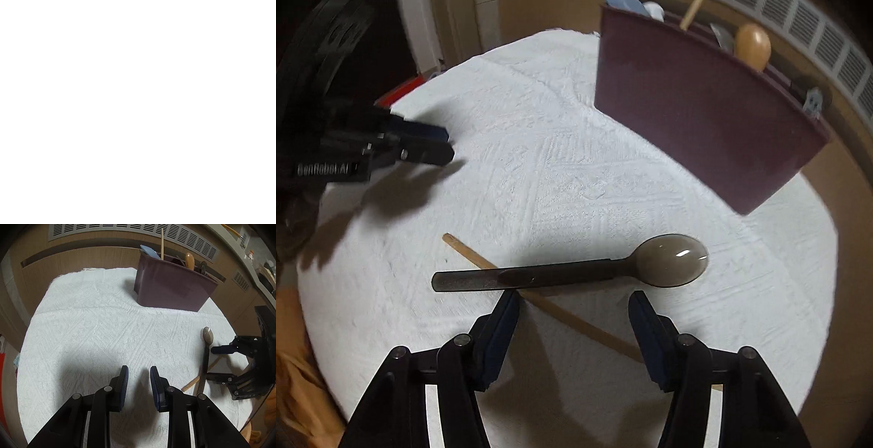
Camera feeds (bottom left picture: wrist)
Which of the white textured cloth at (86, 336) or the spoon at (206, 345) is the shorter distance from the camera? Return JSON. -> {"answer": "white textured cloth"}
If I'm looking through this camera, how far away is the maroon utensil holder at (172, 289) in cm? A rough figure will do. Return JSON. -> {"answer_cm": 18}
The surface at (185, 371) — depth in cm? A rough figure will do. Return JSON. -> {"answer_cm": 15}
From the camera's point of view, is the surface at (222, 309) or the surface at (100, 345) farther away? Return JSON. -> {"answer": "surface at (222, 309)"}
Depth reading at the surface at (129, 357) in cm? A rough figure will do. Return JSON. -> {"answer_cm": 14}
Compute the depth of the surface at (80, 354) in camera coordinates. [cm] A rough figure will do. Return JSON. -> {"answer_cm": 13}
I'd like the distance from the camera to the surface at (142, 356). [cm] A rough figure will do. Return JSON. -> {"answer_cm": 15}
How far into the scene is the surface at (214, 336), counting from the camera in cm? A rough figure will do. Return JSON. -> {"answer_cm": 21}
